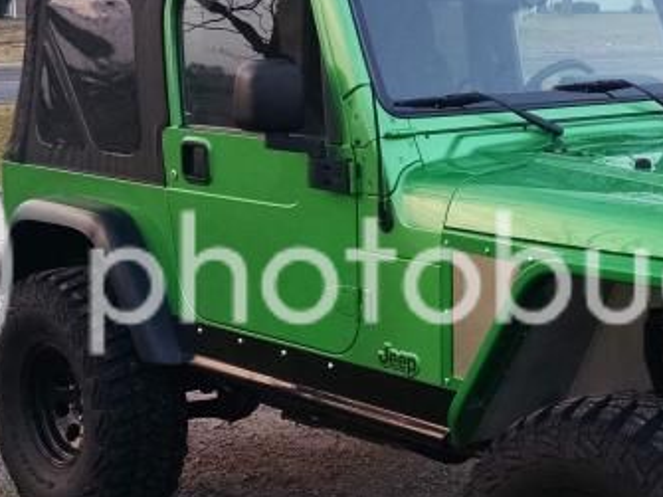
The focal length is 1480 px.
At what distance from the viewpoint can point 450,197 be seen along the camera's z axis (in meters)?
4.04

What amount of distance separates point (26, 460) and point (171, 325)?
98 cm

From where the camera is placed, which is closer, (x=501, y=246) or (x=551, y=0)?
(x=501, y=246)

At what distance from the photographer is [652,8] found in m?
5.01

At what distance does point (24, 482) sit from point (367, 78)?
7.48ft

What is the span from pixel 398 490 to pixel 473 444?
183 centimetres

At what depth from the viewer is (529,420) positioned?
368 centimetres

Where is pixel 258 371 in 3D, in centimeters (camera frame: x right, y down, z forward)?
(-23, 40, 481)

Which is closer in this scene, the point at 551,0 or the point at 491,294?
the point at 491,294

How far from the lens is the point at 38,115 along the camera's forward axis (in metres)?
5.64

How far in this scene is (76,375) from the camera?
522 centimetres

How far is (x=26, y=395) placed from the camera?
5.65 m

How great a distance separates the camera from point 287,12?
14.5 feet

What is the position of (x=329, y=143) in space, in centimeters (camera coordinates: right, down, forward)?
(0, -30, 427)

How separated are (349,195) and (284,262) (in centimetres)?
40

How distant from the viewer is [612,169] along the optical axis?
4.09 metres

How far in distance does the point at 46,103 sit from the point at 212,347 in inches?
48.6

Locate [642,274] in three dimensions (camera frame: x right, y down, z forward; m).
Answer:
(0.75, 0.06, 3.54)

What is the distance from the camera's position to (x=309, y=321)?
14.9 feet

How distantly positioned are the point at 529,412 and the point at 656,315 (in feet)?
1.57

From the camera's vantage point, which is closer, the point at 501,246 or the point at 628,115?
the point at 501,246
